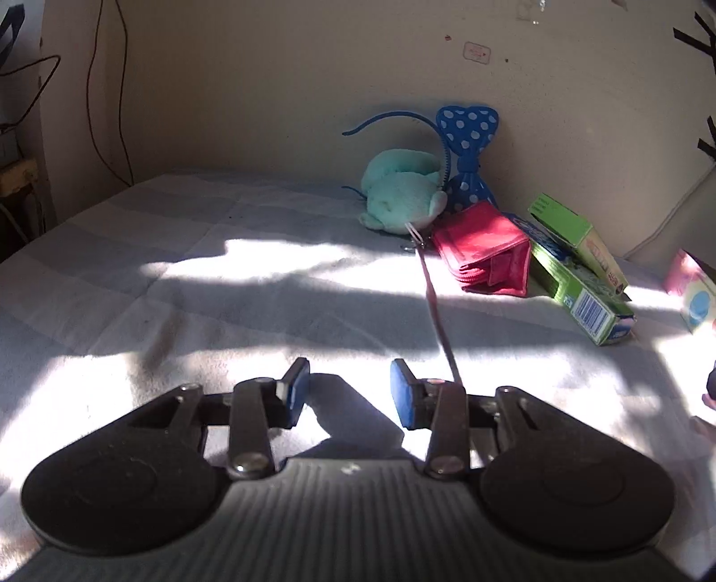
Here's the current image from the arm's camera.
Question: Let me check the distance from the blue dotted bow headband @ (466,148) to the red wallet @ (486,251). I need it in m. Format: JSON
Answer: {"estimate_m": 0.182}

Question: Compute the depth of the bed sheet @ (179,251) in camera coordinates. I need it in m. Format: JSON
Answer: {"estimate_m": 0.251}

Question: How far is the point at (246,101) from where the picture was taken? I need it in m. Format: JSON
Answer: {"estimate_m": 0.391}

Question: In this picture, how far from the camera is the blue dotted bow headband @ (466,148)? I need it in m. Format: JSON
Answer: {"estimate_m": 0.358}

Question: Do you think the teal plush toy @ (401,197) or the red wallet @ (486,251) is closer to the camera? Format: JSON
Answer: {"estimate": "red wallet"}

